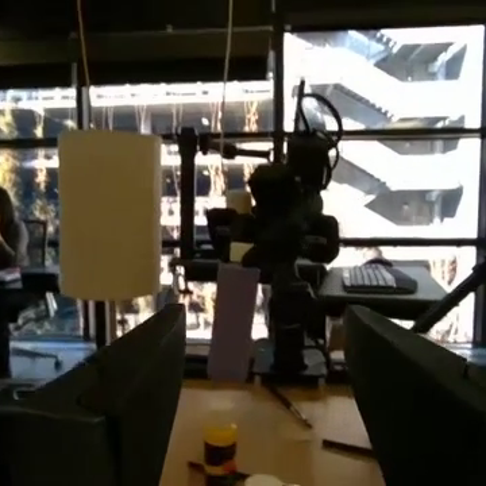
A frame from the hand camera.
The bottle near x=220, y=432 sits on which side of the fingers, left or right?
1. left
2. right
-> 1
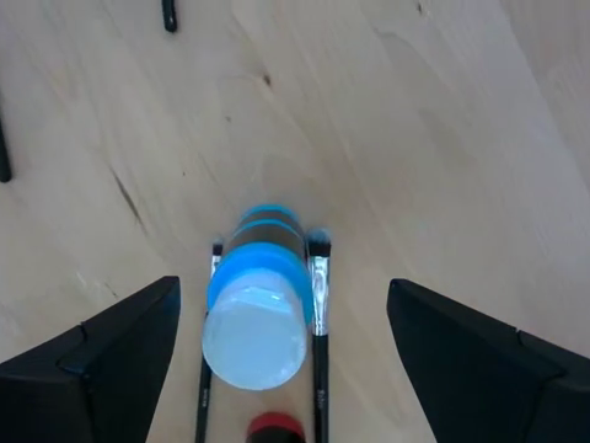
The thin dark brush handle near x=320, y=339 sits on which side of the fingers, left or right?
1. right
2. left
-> 1
